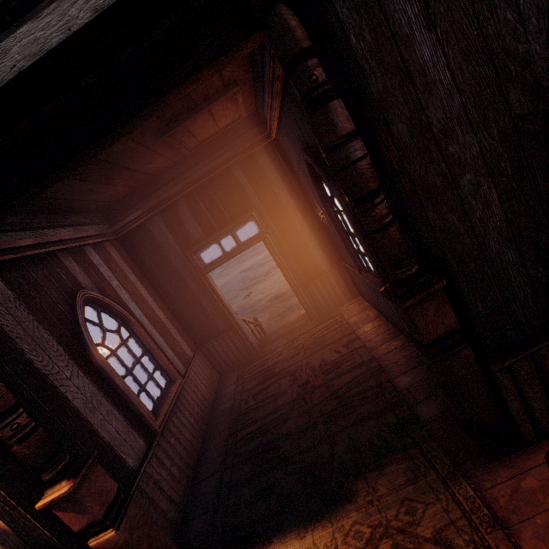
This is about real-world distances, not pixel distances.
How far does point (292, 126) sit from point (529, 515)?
4.36 metres

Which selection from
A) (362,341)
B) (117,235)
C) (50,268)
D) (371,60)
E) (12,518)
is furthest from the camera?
(117,235)

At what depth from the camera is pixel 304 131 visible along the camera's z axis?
10.9ft

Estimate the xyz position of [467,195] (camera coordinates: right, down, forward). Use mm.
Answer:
(1257, -515, 1783)

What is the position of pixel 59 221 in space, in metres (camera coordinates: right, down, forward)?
(-3.38, -0.83, 4.32)

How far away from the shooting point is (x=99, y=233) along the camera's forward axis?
16.6ft

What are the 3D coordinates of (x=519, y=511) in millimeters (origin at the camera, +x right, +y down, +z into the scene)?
(1735, 1680, 1944)

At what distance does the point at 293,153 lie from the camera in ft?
14.9

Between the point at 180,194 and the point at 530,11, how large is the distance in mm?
5099

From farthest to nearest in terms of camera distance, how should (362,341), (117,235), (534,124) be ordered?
(117,235)
(362,341)
(534,124)

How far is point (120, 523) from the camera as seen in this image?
2.42 meters

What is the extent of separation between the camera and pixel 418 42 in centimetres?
157

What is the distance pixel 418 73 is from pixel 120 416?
14.9 ft

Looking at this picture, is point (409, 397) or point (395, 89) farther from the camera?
point (409, 397)

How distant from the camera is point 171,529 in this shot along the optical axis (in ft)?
10.7

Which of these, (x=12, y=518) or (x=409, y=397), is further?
(x=409, y=397)

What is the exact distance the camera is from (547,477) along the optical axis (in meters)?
2.02

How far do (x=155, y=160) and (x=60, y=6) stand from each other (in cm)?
344

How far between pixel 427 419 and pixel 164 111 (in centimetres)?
464

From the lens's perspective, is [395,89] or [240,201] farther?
[240,201]

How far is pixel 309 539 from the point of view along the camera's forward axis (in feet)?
8.09

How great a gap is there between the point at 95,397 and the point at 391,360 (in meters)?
3.89

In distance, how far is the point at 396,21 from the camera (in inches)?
60.9
